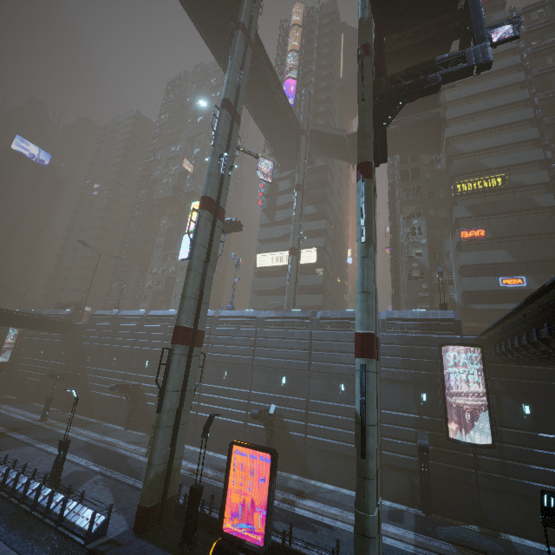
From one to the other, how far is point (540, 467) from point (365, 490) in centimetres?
1527

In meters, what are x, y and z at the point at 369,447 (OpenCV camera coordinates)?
(3.56, 6.56, 10.69)

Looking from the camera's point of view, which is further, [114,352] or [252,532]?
[114,352]

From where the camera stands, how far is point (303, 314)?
27922 mm

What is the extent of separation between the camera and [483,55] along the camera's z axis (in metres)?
15.0

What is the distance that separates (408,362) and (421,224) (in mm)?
21250

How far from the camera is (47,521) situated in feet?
45.5

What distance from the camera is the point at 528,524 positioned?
16.8 m

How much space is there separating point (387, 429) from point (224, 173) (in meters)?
23.1

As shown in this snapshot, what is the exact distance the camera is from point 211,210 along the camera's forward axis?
19.3 meters

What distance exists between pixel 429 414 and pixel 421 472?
152 inches

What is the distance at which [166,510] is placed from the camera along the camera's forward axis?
14766 mm

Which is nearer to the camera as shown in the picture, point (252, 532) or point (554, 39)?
point (252, 532)

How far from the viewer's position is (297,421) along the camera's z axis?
24422 millimetres

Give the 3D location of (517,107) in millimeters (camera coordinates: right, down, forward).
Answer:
(29648, -20963, 34312)

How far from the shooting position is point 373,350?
11781 millimetres

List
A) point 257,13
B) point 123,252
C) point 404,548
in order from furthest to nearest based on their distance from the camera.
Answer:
1. point 123,252
2. point 257,13
3. point 404,548

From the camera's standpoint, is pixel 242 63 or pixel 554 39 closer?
pixel 242 63

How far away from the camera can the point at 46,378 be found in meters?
41.4

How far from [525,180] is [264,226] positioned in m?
35.1

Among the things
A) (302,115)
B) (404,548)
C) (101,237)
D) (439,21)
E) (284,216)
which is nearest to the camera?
(404,548)

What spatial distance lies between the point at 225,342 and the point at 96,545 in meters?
18.3

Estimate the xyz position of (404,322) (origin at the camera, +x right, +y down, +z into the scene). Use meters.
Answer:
(10.76, 3.78, 23.50)
